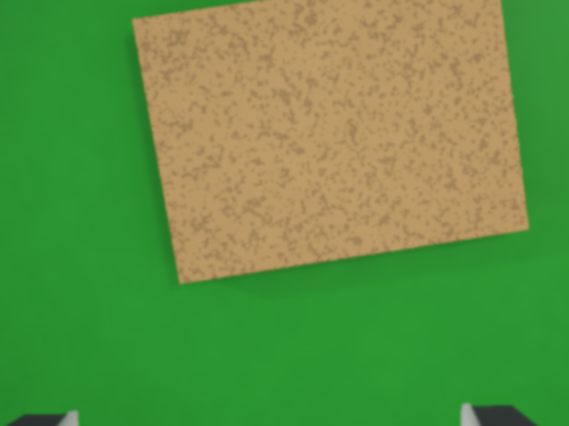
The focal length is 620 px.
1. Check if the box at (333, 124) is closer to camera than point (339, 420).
Yes
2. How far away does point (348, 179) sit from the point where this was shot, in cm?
Estimated at 40.4 cm.
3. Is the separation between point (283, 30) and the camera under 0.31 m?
No
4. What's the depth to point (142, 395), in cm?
I'd estimate 46.7 cm.
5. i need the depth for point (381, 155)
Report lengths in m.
Depth: 0.400 m.
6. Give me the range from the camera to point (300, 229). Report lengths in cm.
Roughly 41.2 cm from the viewpoint.
